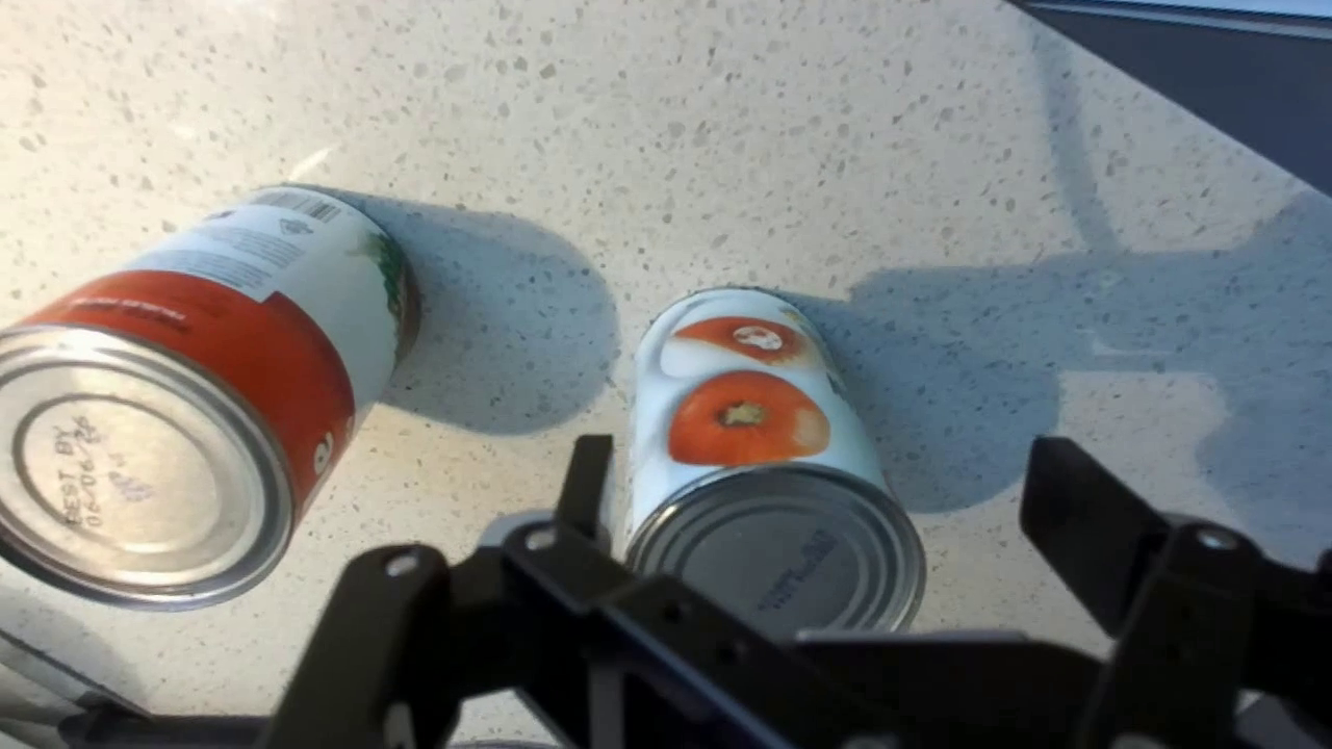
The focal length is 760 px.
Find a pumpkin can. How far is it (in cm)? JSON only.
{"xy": [765, 516], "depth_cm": 17.9}
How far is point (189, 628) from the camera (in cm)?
33.5
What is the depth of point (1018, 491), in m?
0.32
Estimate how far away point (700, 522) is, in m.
0.18
